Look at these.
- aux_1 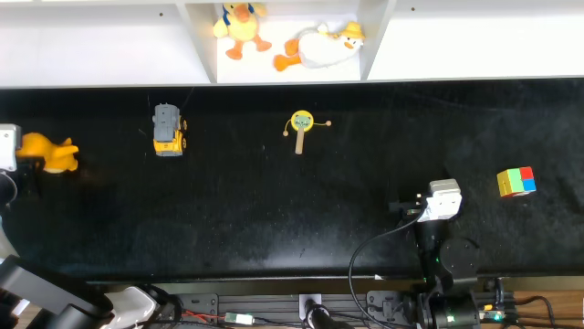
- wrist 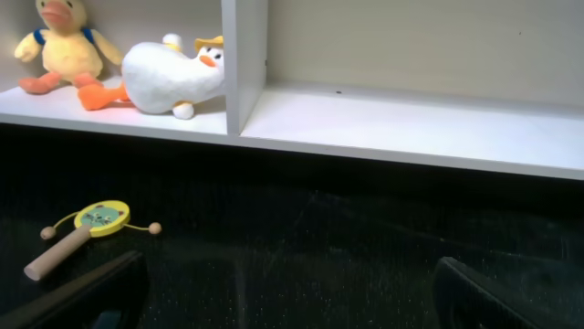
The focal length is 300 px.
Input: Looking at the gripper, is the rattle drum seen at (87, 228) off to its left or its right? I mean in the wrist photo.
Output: Left.
